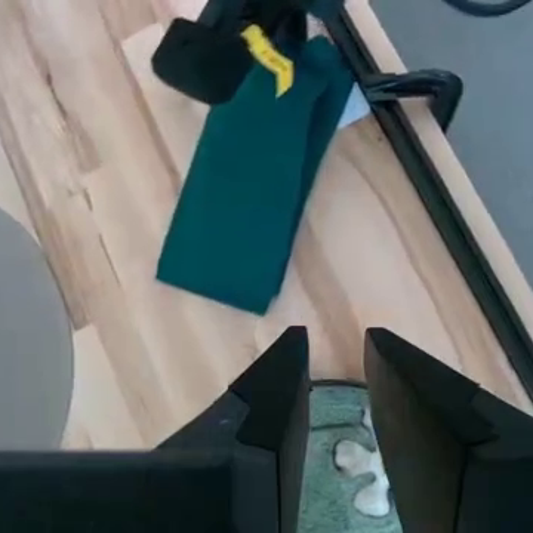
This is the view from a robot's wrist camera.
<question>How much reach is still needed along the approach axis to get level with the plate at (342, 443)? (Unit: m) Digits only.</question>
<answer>0.224</answer>
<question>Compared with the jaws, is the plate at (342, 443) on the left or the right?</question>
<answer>right</answer>
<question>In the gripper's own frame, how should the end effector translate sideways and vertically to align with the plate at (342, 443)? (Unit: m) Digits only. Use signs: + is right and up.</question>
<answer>(0.028, -0.220)</answer>
